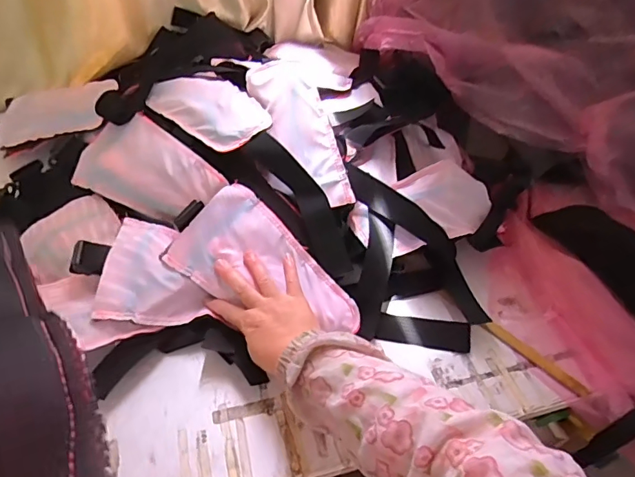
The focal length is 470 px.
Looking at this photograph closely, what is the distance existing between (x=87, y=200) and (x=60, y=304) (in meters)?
0.19

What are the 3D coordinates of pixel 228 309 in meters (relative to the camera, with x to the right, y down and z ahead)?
(-0.106, 0.084, 0.552)

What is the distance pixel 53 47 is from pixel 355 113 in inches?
23.06

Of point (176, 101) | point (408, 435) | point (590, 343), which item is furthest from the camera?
point (176, 101)

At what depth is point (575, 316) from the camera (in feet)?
1.98

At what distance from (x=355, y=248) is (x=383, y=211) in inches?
2.51

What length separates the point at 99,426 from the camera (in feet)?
0.50

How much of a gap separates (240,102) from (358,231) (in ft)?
0.80

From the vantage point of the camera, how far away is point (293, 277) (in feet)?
1.85

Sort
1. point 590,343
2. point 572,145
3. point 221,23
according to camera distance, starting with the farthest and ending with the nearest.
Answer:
point 221,23, point 572,145, point 590,343

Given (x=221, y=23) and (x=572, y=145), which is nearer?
(x=572, y=145)

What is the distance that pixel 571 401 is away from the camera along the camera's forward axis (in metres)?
0.58

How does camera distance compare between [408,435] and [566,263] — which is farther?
[566,263]

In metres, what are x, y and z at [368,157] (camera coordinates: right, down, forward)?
(0.083, -0.133, 0.771)

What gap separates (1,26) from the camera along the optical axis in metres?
0.84

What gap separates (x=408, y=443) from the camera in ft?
1.12

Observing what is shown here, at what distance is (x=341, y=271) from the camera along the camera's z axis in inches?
23.56

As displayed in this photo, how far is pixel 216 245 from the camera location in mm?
575

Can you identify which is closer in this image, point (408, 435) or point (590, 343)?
point (408, 435)

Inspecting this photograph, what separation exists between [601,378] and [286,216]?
0.44m

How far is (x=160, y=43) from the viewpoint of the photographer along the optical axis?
38.19 inches

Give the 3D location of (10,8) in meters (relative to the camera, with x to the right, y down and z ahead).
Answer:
(-0.551, -0.411, 0.826)

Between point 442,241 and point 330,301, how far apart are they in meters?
0.19
